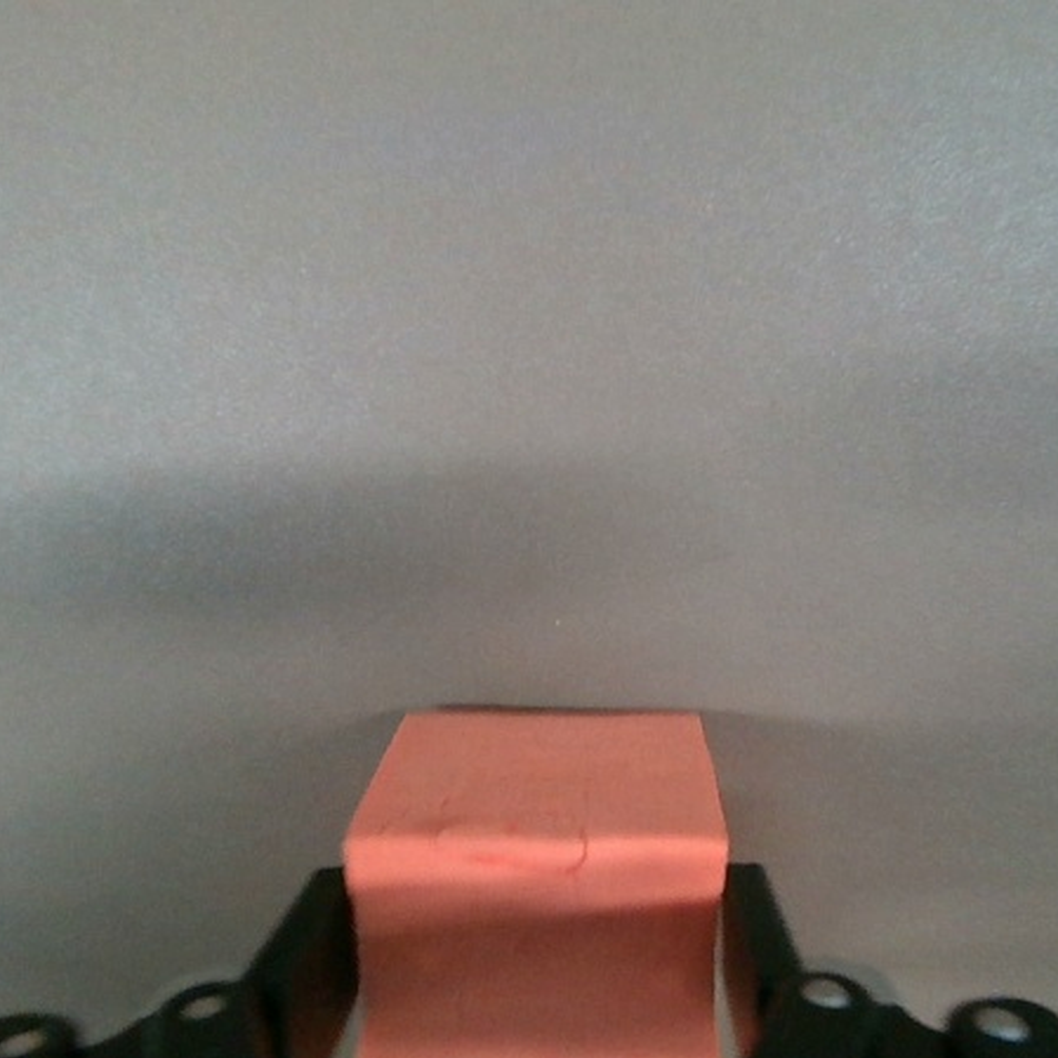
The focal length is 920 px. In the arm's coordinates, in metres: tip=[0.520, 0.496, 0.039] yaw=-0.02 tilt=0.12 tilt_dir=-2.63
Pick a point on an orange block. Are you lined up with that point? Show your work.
Orange block: pixel (538, 946)
Where the gripper would land: (539, 901)
Gap right in the picture ≈ 0.003 m
Gap up in the picture ≈ 0.005 m (as if seen from straight overhead; perspective puts the point's pixel below the landing spot)
Picture right, in the arm's axes = (cos(yaw), sin(yaw)) = (cos(-0.02), sin(-0.02)) = (1.000, -0.020)
Picture up, in the arm's axes = (-sin(yaw), cos(yaw)) = (0.020, 1.000)
Move = gap right × picture right + gap up × picture up = 0.003 × (1.000, -0.020) + 0.005 × (0.020, 1.000) = (0.003, 0.005) m
Goal = tip + move = (0.520, 0.496) + (0.003, 0.005) = (0.523, 0.501) m
Distance to move = √(0.003² + 0.005²) = 0.006 m
Lined up (within 0.02 m)? 0.006 < 0.02, so yes
